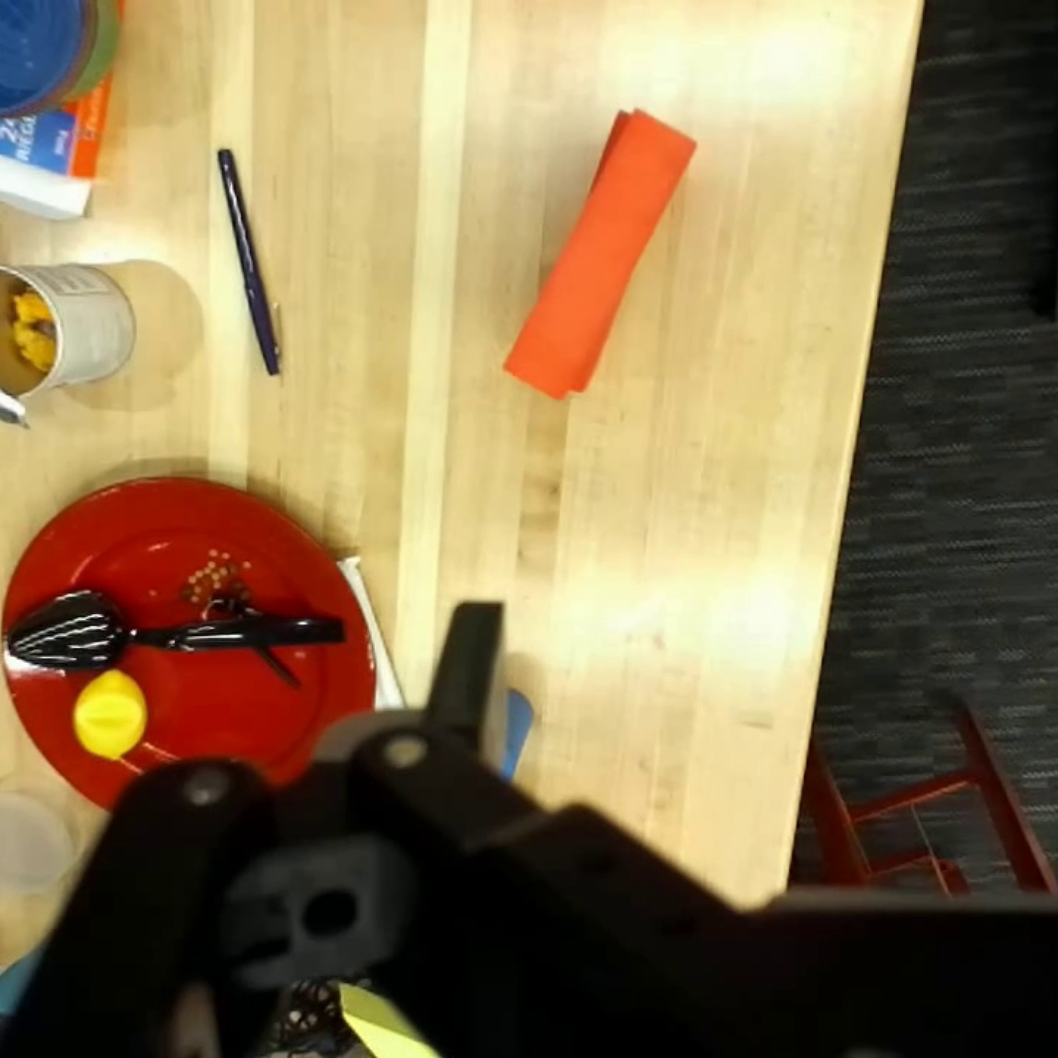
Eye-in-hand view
Which side of the red plate at 140,545 do I nudge, left or right, so it ends up farther from the middle of the image?
right
Should a planner that only sees the left half of the picture be able to grasp the yellow lemon?
yes
